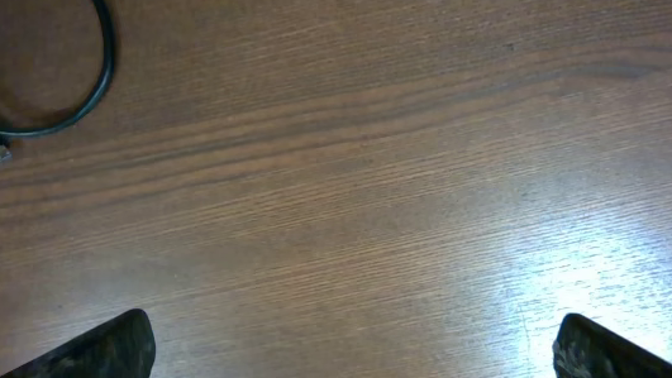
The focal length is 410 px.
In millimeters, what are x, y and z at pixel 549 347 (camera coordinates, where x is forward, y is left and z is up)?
(267, -144, -106)

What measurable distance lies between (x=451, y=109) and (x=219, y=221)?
0.157m

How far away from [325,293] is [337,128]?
0.348ft

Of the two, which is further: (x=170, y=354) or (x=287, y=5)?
(x=170, y=354)

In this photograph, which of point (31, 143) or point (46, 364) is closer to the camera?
point (46, 364)

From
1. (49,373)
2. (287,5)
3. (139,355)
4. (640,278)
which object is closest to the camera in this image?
(49,373)

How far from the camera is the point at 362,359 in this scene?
0.273 meters

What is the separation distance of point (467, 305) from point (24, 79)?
0.304m

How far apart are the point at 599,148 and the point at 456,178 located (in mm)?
90

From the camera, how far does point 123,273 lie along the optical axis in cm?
26.7

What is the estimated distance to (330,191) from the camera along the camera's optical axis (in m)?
0.253

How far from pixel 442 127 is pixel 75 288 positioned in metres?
0.255

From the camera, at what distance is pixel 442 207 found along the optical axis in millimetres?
253

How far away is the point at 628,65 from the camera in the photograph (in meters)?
0.235

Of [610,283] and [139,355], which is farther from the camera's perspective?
[610,283]

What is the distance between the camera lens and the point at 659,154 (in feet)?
0.798

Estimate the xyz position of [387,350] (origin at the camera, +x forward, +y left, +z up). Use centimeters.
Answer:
(27.1, -3.5, -10.8)

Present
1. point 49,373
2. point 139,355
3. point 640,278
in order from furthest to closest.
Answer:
point 640,278, point 139,355, point 49,373

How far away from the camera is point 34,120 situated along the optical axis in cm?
25.1

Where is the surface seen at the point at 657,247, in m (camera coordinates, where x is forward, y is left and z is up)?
(0.253, -0.208, -0.038)

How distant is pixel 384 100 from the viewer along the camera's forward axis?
243 mm

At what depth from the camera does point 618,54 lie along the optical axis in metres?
0.234

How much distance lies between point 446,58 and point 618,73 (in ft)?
0.340
